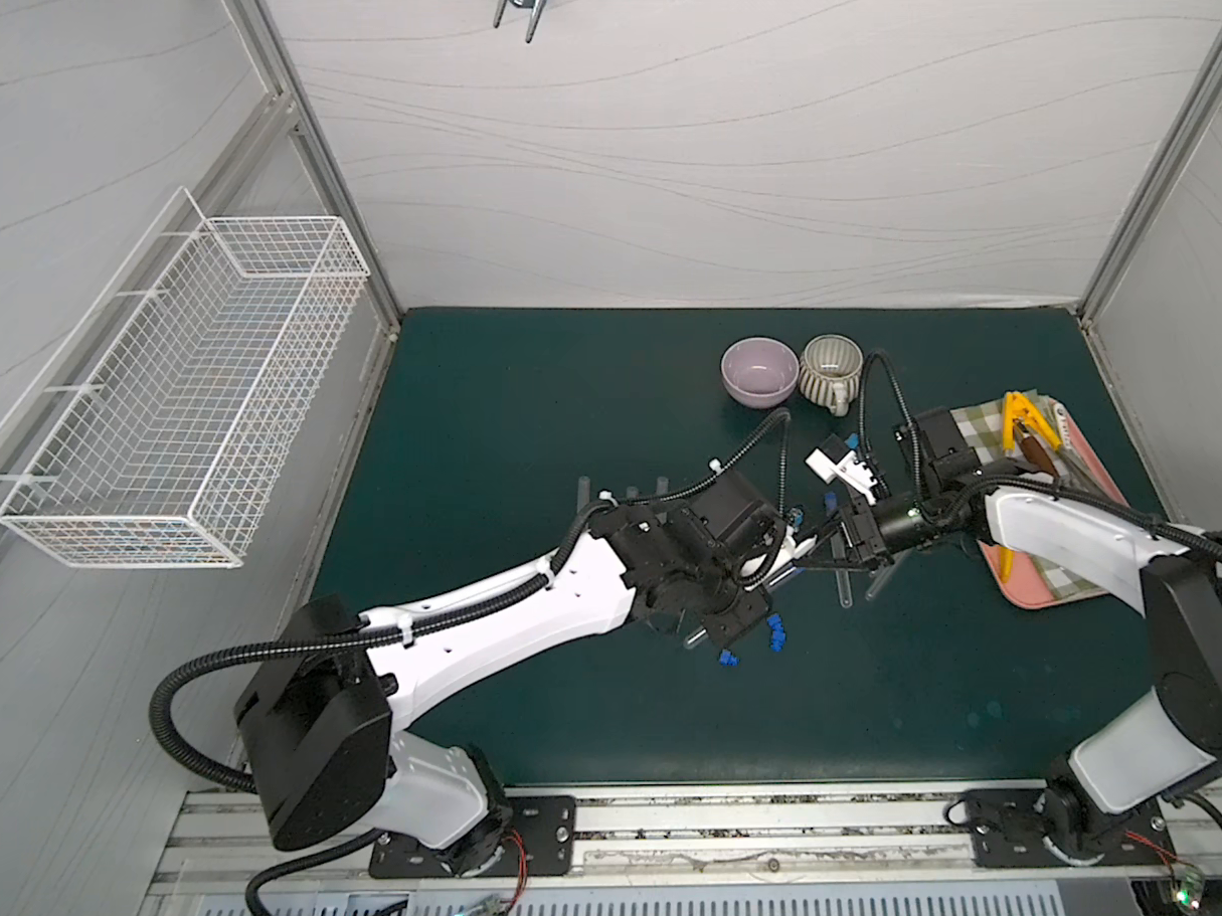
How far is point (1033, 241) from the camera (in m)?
1.181
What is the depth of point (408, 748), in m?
0.536
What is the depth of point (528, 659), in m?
0.512
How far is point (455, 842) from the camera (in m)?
0.623
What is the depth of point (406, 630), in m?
0.441
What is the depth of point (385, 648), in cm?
43.6
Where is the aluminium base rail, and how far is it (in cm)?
(656, 842), 76.0 cm
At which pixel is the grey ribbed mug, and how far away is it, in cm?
(832, 366), 107.0 cm
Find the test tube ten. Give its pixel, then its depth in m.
(880, 573), 0.927 m
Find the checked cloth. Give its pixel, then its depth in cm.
(985, 420), 108.3 cm
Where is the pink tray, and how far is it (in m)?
(1032, 431), 1.060 m
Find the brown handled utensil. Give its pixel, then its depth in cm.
(1037, 454), 103.9 cm
